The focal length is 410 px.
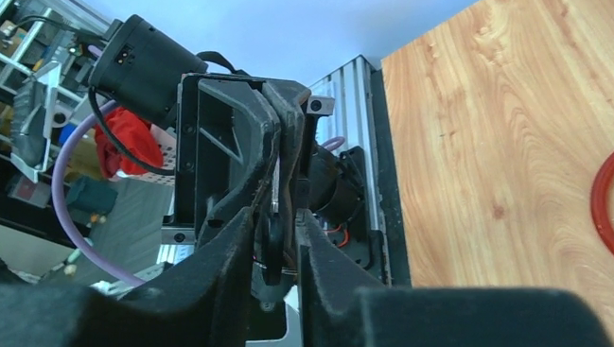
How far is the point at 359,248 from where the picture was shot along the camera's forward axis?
1.804ft

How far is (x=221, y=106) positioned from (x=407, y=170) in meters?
0.417

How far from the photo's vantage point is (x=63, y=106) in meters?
0.786

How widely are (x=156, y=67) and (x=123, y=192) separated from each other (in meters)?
3.903

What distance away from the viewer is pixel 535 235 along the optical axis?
418 mm

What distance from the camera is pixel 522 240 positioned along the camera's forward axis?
1.392 ft

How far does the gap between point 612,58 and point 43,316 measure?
558 mm

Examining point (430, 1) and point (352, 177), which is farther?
point (430, 1)

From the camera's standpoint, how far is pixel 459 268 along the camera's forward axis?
17.93 inches

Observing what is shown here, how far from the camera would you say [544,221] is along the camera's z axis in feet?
1.372

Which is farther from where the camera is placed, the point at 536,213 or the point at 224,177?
the point at 536,213

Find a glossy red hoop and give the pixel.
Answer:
(601, 194)

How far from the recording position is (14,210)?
3.665 m

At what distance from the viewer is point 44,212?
3870 mm

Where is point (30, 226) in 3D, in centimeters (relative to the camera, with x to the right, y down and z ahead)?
(-257.1, 49.3, 368.3)

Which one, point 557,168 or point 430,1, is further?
point 430,1

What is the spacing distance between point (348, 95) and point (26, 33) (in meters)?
4.304

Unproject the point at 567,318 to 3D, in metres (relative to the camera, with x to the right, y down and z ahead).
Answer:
(0.021, 0.012, 0.034)
